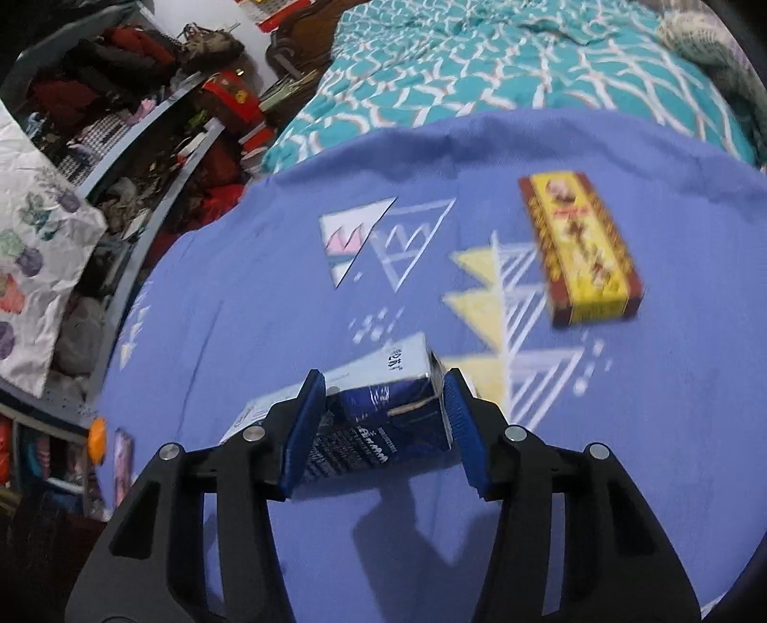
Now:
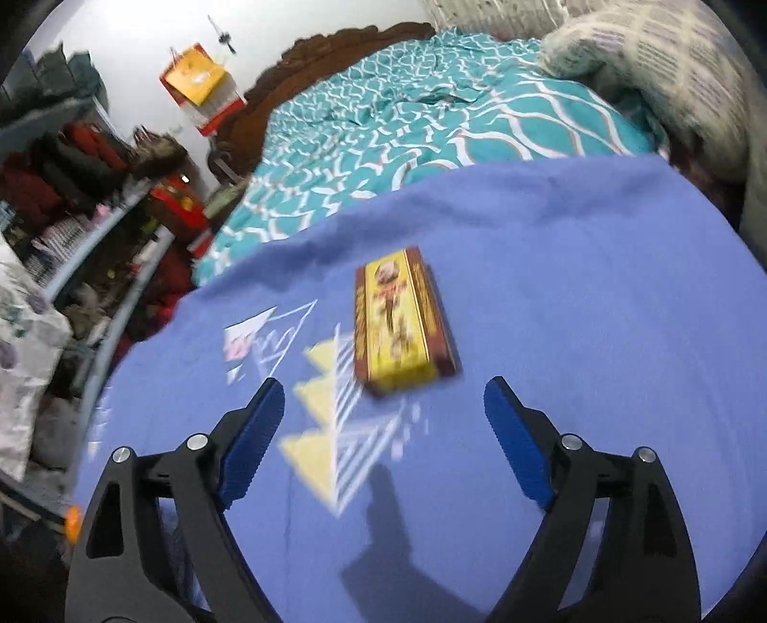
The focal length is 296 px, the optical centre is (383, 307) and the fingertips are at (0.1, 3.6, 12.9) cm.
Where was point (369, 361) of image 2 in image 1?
[568, 284]
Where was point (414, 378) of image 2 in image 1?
[604, 312]
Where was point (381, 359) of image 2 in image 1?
[582, 285]
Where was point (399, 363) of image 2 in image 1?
[601, 294]
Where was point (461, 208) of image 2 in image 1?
[615, 150]
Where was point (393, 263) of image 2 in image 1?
[565, 183]
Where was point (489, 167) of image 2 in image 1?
[640, 122]
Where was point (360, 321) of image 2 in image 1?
[545, 237]
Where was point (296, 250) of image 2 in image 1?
[428, 141]
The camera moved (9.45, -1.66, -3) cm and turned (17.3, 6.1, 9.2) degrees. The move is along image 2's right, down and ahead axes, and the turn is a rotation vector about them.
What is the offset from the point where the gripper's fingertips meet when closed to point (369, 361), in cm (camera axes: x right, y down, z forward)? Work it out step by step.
In image 1: (568, 284)
Lens distortion: too large to triangulate
Depth: about 17.9 cm
Right of the camera = (x - centre x) * depth / focal length = (369 - 383) * 17.9 / 296 = -0.8 cm
Down from the camera = (y - centre y) * depth / focal length = (361 - 307) * 17.9 / 296 = 3.3 cm
From the fingertips = (right, down, depth) - fingertips = (-0.8, 3.3, 17.9) - (0.1, 3.6, 12.9) = (-0.9, -0.3, 5.0) cm
Would closing now pinch that exact spot? no
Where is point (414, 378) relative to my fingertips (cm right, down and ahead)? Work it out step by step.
In image 1: (604, 312)
Lens distortion: too large to triangulate
Depth: about 17.2 cm
Right of the camera = (x - centre x) * depth / focal length = (414 - 383) * 17.2 / 296 = 1.8 cm
Down from the camera = (y - centre y) * depth / focal length = (378 - 307) * 17.2 / 296 = 4.1 cm
From the fingertips = (right, down, depth) - fingertips = (1.8, 4.1, 17.2) - (0.1, 3.6, 12.9) = (1.7, 0.5, 4.3) cm
Would closing now pinch that exact spot? no
